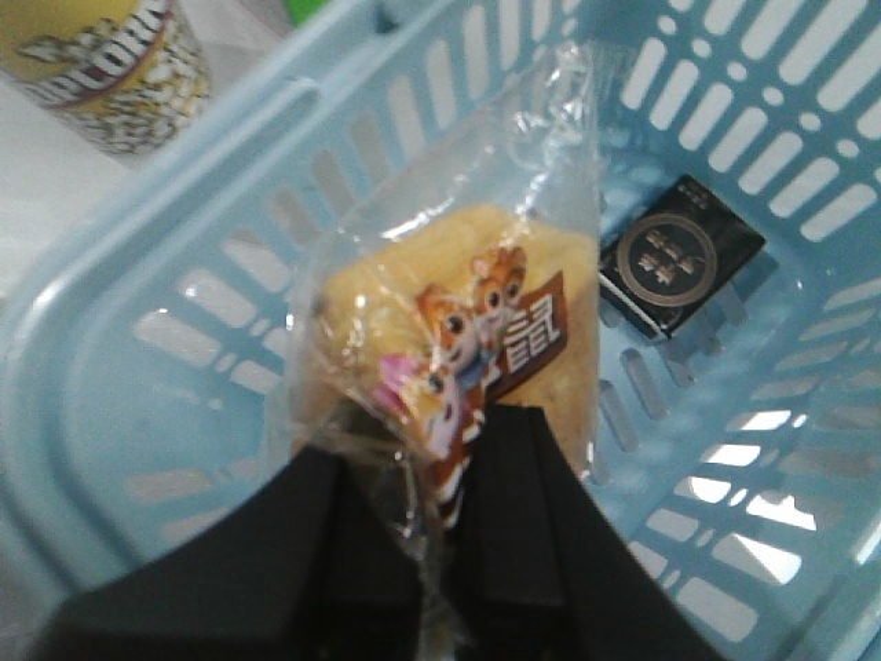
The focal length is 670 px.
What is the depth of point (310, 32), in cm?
21.4
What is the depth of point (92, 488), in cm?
18.1
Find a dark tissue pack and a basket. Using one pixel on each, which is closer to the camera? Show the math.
Dark tissue pack: at (686, 247), depth: about 33.8 cm
Basket: at (313, 137), depth: about 22.9 cm
Compare the depths: 22.9 < 33.8
Answer: basket
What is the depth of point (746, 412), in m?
0.316
